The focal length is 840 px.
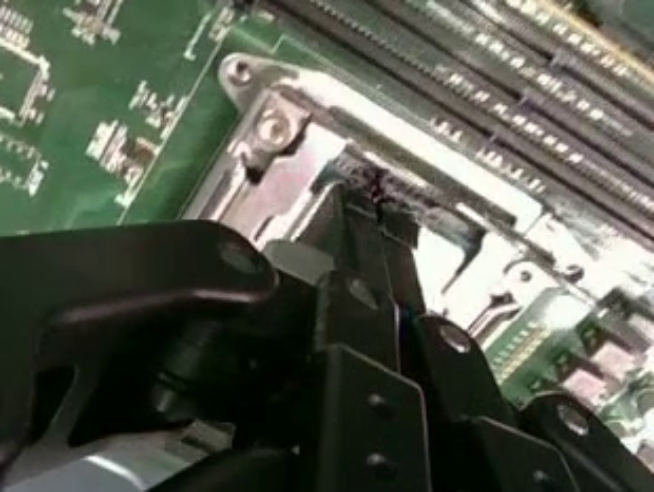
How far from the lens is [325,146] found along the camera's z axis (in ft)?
0.606

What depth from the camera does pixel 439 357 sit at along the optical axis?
0.120 metres

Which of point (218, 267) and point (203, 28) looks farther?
point (203, 28)

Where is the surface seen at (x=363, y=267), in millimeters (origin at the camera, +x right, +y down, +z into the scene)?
(6, 4, 136)

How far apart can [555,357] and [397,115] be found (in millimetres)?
81

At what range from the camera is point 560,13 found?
0.173 m

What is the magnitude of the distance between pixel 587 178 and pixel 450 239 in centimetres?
3.4

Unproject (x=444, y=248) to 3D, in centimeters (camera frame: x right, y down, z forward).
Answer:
(2.8, 0.1, 19.9)

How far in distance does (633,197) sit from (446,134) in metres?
0.047

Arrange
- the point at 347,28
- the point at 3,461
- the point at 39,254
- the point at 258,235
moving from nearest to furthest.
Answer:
1. the point at 3,461
2. the point at 39,254
3. the point at 347,28
4. the point at 258,235

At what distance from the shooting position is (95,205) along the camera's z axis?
20.3 cm

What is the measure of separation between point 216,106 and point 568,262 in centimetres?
9.2

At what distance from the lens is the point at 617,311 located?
0.696ft

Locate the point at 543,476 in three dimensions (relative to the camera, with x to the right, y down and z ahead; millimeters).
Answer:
(25, 26, 95)

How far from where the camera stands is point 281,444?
0.307 ft

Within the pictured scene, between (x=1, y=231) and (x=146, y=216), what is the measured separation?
3.8cm

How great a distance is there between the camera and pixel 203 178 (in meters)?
0.195

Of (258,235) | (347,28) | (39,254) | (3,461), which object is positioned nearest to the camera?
(3,461)

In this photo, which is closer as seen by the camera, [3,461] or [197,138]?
[3,461]

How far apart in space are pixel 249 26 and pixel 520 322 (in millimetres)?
101

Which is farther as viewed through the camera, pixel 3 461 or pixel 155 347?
pixel 155 347

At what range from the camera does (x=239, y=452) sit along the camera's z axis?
87mm

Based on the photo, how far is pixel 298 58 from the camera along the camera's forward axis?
0.599ft
